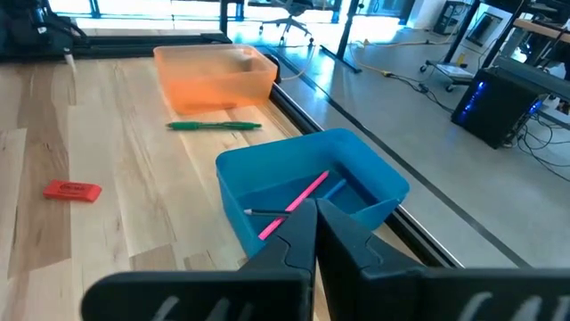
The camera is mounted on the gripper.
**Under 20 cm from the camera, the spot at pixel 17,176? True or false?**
False

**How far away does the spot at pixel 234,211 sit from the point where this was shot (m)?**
0.28 m

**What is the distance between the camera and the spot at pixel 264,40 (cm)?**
340 cm

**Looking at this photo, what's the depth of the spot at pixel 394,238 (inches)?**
13 in

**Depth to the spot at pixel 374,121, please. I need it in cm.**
239 cm

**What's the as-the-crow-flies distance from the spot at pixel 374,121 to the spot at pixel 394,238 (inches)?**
86 in

